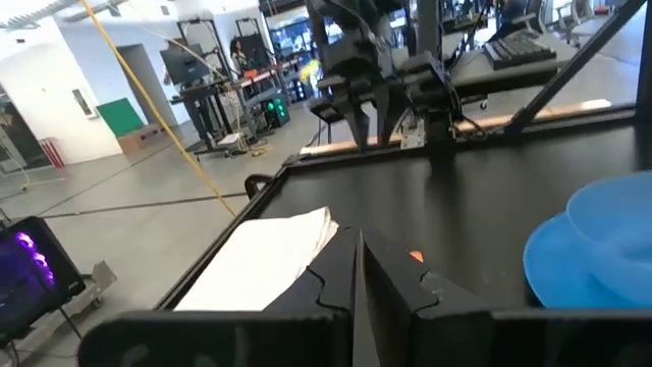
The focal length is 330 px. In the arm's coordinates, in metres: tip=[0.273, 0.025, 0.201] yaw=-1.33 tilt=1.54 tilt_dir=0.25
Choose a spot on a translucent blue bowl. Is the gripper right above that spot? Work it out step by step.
Translucent blue bowl: at (609, 207)
Going straight down, the gripper lands: below the picture
Error right in the picture ≈ 0.251 m
Error up in the picture ≈ 0.215 m
Picture right, in the arm's axes = (cos(yaw), sin(yaw)) = (cos(-1.33), sin(-1.33)) = (0.238, -0.971)
Picture up, in the arm's axes = (-sin(yaw), cos(yaw)) = (0.971, 0.238)
Move = error right · picture right + error up · picture up = 0.251 · (0.238, -0.971) + 0.215 · (0.971, 0.238) = (0.269, -0.193) m
Target = tip + move = (0.273, 0.025) + (0.269, -0.193) = (0.542, -0.168) m
Length of the move = √(0.269² + (-0.193)²) = 0.331 m
Lined up (within 0.02 m)? 0.331 ≥ 0.02, so no
